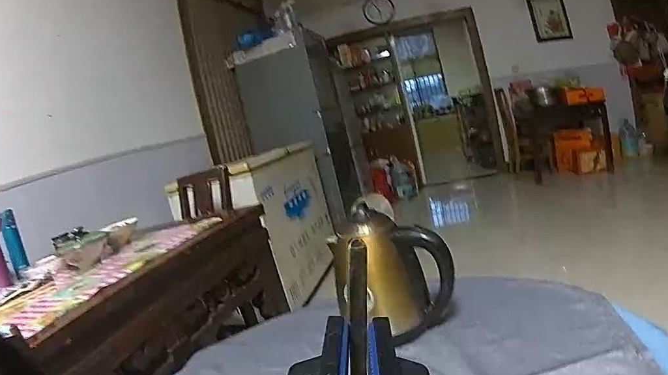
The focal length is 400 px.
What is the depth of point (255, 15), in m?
3.623
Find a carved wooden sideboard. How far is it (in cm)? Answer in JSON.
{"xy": [119, 344], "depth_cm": 59.2}
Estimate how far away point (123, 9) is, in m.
1.860
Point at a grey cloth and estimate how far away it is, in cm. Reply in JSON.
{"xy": [532, 355], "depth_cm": 51.4}
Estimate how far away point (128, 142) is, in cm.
189.7
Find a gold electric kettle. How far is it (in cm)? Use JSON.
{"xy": [398, 293], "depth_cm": 62.8}
